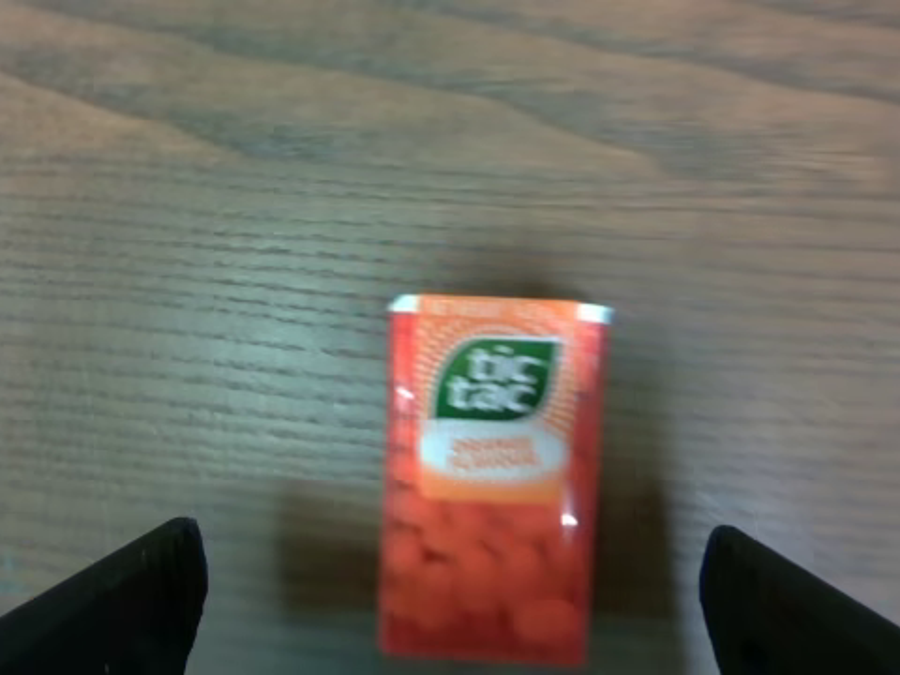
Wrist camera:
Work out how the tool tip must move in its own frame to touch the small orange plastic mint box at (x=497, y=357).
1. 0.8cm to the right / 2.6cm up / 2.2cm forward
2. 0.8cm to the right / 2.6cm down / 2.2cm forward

1

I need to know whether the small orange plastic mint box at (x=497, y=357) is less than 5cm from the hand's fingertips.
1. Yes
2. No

1

